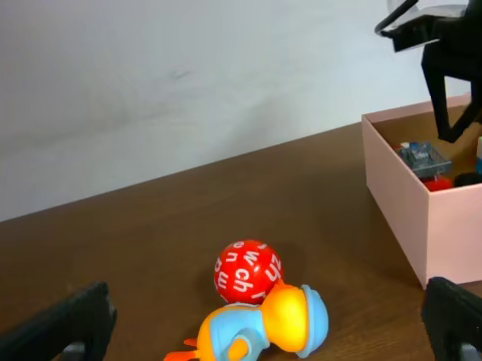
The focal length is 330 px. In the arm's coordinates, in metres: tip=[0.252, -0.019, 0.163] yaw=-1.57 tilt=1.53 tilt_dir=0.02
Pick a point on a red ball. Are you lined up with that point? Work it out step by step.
Red ball: pixel (248, 271)
Going straight down, the gripper lands: below the picture
Offset right in the picture ≈ -0.044 m
Offset up in the picture ≈ 0.136 m
Picture right, in the arm's axes = (cos(yaw), sin(yaw)) = (cos(-1.57), sin(-1.57)) = (0.001, -1.000)
Picture up, in the arm's axes = (-sin(yaw), cos(yaw)) = (1.000, 0.001)
Move = offset right × picture right + offset up × picture up = -0.044 × (0.001, -1.000) + 0.136 × (1.000, 0.001) = (0.136, 0.044) m
Target = tip + move = (0.252, -0.019) + (0.136, 0.044) = (0.388, 0.025) m
Length of the move = √(0.136² + 0.044²) = 0.143 m
Lined up (within 0.02 m)? 0.143 ≥ 0.02, so no
